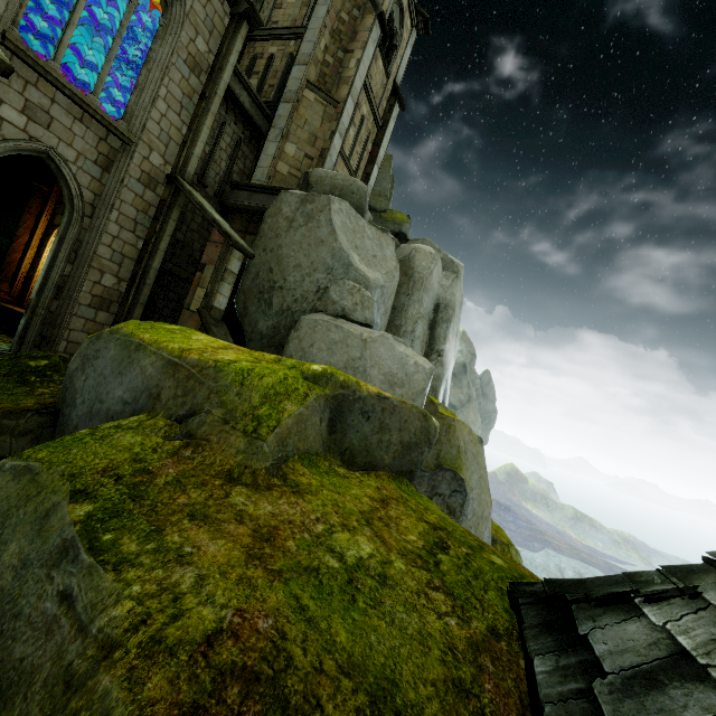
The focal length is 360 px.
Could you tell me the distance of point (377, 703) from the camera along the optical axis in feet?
5.71

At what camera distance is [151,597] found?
1.84 m

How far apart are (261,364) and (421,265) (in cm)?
1222

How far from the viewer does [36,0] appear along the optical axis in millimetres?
13867

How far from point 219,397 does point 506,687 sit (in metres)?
3.25

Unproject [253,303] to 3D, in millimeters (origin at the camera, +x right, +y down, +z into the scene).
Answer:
(-3474, -1802, 11891)

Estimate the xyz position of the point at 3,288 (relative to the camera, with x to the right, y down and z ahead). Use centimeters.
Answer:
(-1280, -253, 1295)

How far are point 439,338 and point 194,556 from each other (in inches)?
632

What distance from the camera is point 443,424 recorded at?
537 inches

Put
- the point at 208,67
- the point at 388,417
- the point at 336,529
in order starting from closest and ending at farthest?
1. the point at 336,529
2. the point at 388,417
3. the point at 208,67

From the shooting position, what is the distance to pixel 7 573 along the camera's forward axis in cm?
216

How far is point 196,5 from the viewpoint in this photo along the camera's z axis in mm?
10688

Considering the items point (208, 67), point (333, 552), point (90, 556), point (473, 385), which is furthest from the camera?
point (473, 385)

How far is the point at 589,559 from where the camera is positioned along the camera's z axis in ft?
168

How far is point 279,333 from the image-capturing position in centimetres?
1121

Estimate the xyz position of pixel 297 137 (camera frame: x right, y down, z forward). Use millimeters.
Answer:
(-2438, -8833, 14312)

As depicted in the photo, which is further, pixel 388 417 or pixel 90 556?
pixel 388 417

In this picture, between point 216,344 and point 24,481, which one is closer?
point 24,481

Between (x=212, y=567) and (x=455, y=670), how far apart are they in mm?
1581

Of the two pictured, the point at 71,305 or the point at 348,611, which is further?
the point at 71,305

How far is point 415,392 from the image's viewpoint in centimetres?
974

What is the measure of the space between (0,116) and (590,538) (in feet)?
286

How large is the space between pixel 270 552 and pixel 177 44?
14.0 meters
